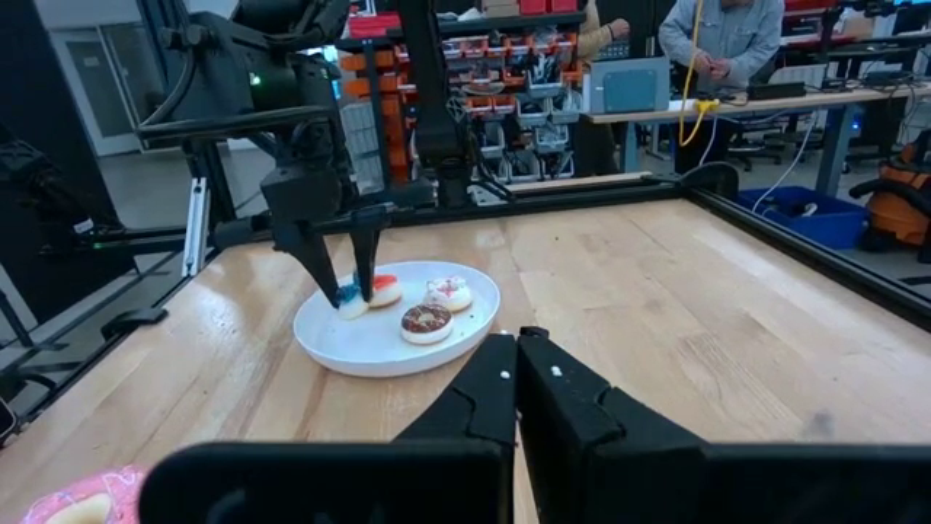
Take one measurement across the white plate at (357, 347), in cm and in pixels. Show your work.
True size ≈ 18.8 cm
Edge pixels: (297, 339), (500, 298)
Apparent size = sqrt((500 - 297)^2 + (339 - 298)^2) = 207 px
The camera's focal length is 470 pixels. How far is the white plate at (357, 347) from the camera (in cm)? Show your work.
Depth = focal length * true size / apparent size = 470 * 18.8 / 207 = 42.7 cm
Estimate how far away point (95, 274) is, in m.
2.574
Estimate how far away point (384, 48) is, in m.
2.524
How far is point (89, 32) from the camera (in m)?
4.196
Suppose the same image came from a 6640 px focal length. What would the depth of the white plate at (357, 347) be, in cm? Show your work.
Depth = focal length * true size / apparent size = 6640 * 18.8 / 207 = 603.1 cm
